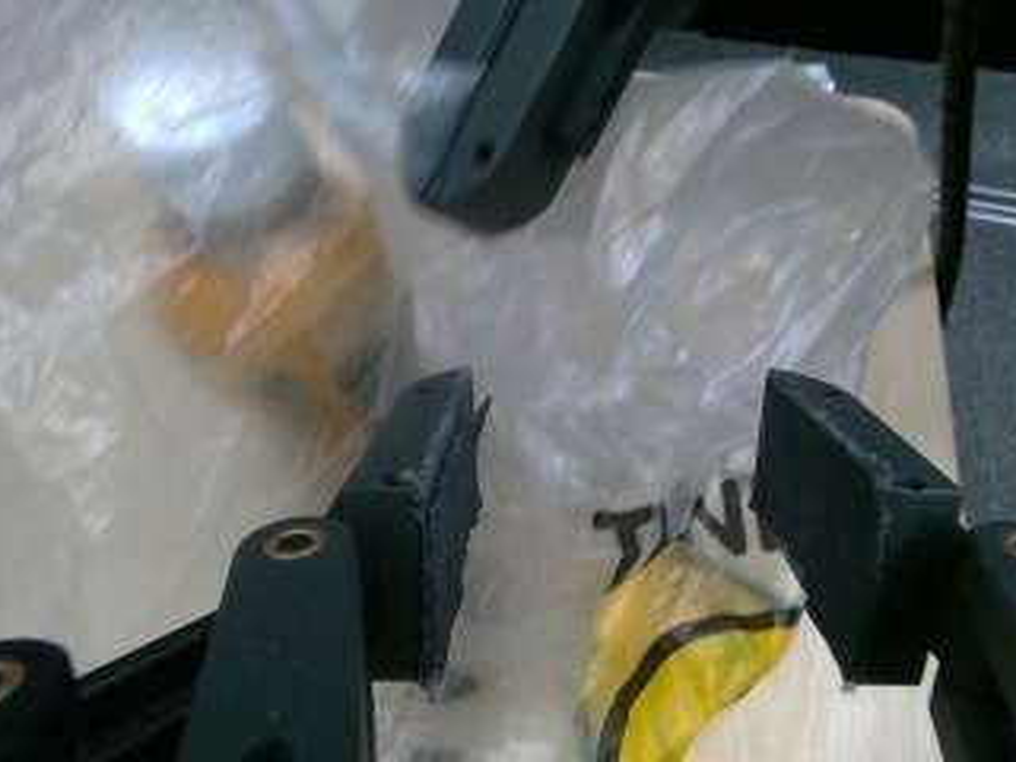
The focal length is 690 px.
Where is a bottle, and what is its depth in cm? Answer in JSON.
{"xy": [274, 293], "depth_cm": 14.5}
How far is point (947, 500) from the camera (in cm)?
7.0
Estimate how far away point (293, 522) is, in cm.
7.1
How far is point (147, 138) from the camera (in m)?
0.123
